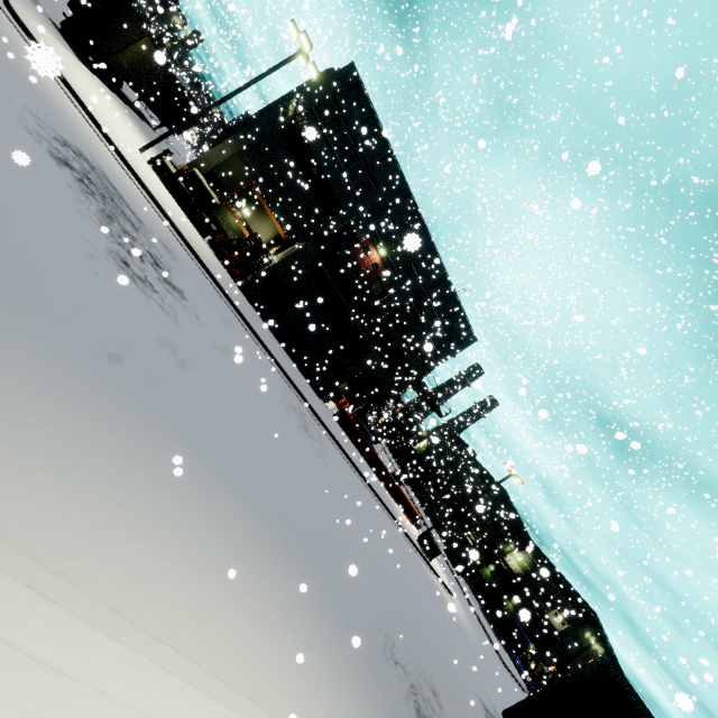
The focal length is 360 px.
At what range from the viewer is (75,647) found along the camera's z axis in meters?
2.71

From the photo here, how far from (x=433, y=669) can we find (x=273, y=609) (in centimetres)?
983

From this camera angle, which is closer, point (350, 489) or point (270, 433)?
point (270, 433)

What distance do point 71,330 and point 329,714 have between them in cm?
709

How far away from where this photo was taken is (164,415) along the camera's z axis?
20.7 feet

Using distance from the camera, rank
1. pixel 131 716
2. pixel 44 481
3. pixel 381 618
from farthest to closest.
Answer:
pixel 381 618 → pixel 44 481 → pixel 131 716

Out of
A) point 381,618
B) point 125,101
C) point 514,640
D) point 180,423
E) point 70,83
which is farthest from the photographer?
point 514,640

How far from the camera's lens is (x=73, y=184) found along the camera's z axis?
8.73 m

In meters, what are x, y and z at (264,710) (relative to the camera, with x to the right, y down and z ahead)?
(-1.15, 4.25, 4.34)

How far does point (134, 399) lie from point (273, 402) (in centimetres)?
806

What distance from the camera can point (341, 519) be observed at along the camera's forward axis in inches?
502

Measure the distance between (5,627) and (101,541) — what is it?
1413mm

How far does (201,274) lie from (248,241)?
7.50m

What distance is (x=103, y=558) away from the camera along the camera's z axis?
146 inches

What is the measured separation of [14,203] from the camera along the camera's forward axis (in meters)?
6.00

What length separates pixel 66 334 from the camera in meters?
5.23

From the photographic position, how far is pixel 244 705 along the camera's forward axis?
4.11 metres

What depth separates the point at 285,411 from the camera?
14.7 m

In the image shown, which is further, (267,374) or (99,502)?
(267,374)

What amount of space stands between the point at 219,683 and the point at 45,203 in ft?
28.0

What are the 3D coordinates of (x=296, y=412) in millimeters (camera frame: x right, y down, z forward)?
(-2878, 2463, 16594)

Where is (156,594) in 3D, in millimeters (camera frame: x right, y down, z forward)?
(-2269, 2634, 4023)

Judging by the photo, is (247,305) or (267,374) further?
(247,305)
